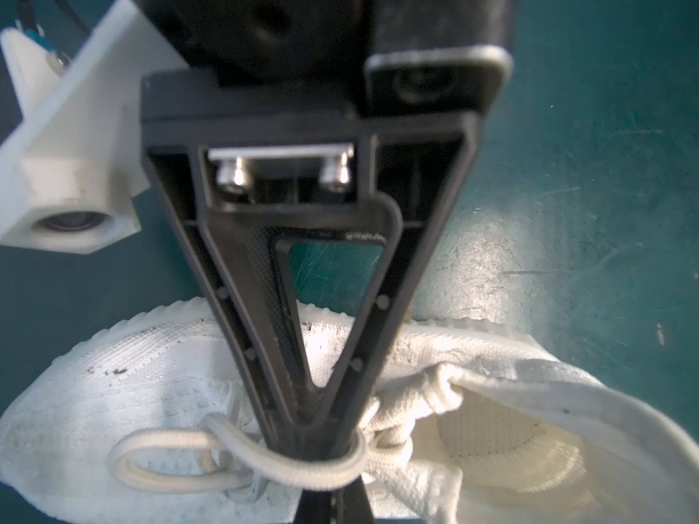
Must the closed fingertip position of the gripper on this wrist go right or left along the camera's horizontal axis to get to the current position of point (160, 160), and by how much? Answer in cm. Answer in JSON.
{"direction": "left", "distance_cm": 3.2}

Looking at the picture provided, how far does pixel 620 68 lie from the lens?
0.212 m

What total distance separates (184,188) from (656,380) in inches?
9.90

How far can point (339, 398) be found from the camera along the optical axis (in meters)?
0.070

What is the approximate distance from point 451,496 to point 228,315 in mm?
84

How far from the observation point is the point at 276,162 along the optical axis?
5.6 cm

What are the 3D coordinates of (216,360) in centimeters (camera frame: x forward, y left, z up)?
(11.6, 5.6, -3.9)

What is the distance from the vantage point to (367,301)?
0.063 meters

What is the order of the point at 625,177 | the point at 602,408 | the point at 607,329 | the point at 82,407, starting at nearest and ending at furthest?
the point at 602,408 < the point at 82,407 < the point at 607,329 < the point at 625,177

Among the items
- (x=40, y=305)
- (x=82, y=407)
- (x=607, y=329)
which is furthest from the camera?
(x=607, y=329)

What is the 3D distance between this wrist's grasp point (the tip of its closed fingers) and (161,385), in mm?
74

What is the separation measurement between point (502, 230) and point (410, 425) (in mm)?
126

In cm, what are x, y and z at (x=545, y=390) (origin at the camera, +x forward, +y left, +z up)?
(8.7, -5.7, -3.5)

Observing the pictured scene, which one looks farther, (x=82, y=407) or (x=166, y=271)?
(x=166, y=271)

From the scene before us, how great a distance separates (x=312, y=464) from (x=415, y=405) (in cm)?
3.8

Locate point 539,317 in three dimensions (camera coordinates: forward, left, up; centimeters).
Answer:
(17.2, -10.7, -3.0)

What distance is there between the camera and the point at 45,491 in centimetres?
9.6

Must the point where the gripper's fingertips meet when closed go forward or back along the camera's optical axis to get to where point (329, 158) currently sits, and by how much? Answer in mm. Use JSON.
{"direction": "back", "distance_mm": 35}

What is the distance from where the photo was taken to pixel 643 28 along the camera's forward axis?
22.0cm

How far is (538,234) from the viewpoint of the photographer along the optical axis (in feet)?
0.597

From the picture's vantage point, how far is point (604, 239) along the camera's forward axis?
0.187 meters

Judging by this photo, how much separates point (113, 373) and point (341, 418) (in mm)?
103

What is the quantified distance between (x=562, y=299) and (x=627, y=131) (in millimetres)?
113

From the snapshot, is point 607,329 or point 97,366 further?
point 607,329

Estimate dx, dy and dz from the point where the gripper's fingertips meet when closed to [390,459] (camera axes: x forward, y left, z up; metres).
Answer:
(0.005, -0.020, -0.003)

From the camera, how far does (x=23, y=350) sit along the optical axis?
13.2 cm
